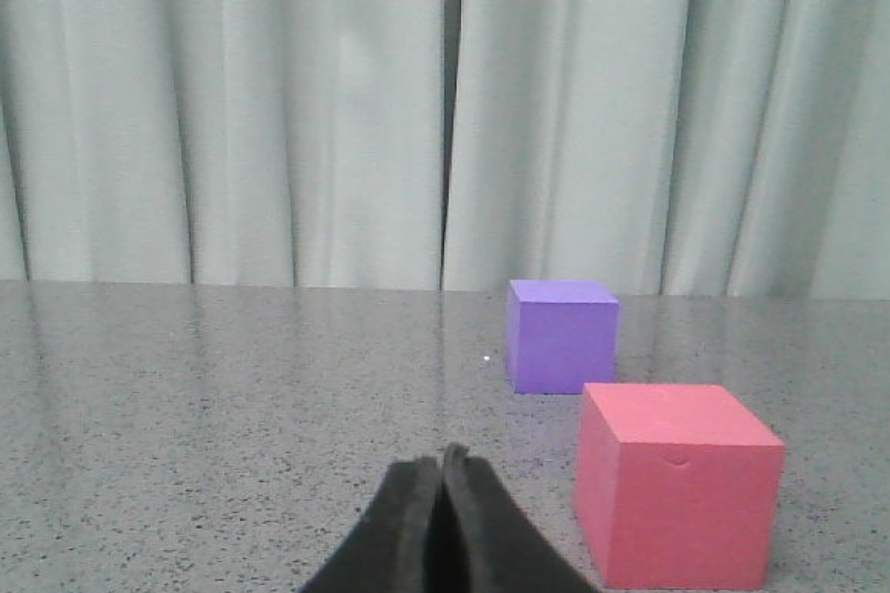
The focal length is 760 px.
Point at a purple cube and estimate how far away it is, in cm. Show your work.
Pixel: (561, 329)
Endpoints: (562, 280), (562, 392)
Apparent size = 392 − 280 = 112 px
Actual size ≈ 7.3 cm
Distance from the camera = focal length × actual size / apparent size = 760 × 7.3 / 112 = 49.5 cm
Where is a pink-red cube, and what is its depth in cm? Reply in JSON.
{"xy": [677, 461], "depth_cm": 27.2}
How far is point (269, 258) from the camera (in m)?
0.710
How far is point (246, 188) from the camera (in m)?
0.685
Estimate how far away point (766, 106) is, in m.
0.656
